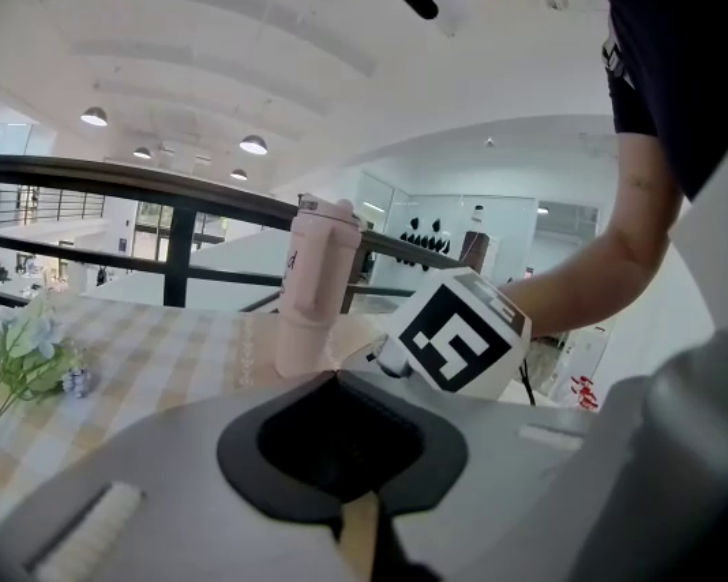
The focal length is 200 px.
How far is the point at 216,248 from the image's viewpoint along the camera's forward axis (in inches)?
66.07

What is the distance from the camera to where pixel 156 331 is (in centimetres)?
25.3

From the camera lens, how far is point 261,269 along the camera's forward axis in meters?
1.990

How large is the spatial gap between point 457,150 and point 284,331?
427.9cm

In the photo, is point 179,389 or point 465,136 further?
point 465,136

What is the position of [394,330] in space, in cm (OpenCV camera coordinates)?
(2.2, 2.9, 14.9)

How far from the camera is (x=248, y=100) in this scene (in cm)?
287.4

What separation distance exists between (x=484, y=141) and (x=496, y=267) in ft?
6.590

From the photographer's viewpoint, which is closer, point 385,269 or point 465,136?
point 465,136

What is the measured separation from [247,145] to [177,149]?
3.612m

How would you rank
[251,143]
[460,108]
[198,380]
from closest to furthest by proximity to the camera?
[198,380], [460,108], [251,143]

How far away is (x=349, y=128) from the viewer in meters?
2.725

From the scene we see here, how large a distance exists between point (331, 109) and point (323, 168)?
133.5cm

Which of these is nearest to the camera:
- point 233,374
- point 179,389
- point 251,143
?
point 179,389

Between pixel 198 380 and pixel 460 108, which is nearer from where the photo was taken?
pixel 198 380

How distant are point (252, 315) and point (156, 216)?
28.203ft

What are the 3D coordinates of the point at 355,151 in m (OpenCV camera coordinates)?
(-0.086, -2.005, 2.588)

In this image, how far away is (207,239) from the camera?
6150 mm

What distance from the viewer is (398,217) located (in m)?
4.432

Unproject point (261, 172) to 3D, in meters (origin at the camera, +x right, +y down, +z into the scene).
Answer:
(-3.402, -3.991, 5.699)

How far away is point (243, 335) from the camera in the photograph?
0.357 metres

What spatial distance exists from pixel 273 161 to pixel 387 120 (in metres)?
5.316

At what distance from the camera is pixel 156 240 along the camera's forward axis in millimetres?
4973
